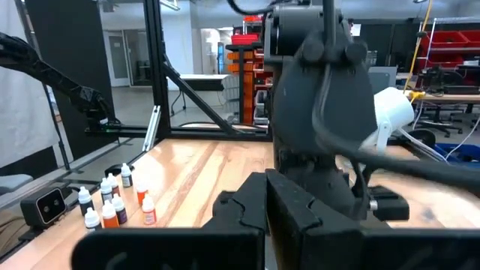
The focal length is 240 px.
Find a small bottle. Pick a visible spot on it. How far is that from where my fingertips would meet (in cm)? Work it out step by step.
Where the fingertips would meet: at (264, 177), depth ≈ 10.9 cm
Small bottle: at (117, 202), depth ≈ 37.6 cm
Forward = object depth - fingertip depth = 37.6 - 10.9 = 26.7 cm
Right of the fingertips ≈ -20.3 cm
Down from the fingertips ≈ 8.4 cm
Straight-line distance = √(forward² + right² + down²) = √(26.7² + (-20.3)² + 8.4²) = 34.6 cm
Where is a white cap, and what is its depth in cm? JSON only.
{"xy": [84, 194], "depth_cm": 39.6}
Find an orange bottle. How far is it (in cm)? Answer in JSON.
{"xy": [109, 214], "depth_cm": 35.9}
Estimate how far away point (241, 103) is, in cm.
271.1
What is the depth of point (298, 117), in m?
0.152
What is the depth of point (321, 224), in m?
0.060
